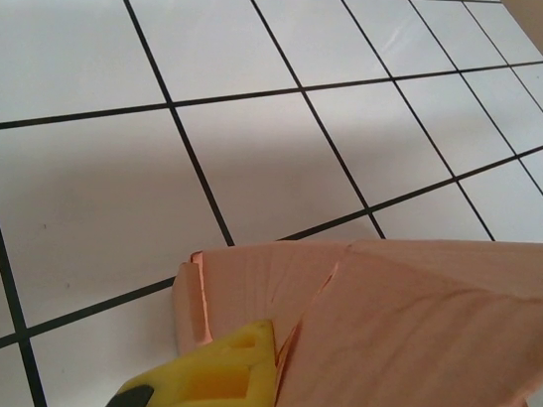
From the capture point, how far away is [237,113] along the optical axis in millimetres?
250

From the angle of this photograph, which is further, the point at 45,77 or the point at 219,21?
the point at 219,21

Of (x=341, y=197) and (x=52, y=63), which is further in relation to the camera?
(x=341, y=197)

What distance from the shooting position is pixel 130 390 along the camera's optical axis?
6.3 cm

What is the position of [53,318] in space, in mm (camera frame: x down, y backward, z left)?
(48, -162, 91)

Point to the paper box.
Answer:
[428,338]

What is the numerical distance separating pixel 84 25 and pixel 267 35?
0.128 meters

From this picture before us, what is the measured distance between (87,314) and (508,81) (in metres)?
0.458

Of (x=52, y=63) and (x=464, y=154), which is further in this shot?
(x=464, y=154)

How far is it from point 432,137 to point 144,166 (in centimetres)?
23.3

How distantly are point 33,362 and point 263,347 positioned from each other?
12.4 centimetres

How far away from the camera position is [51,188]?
0.184 m

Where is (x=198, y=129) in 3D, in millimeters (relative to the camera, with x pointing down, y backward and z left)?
(-44, -232, 44)

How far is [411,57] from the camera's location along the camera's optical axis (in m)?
0.365

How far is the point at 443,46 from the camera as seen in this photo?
399 millimetres

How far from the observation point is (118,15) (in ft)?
0.807

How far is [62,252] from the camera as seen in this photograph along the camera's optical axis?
174 mm

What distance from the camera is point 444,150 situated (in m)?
0.321
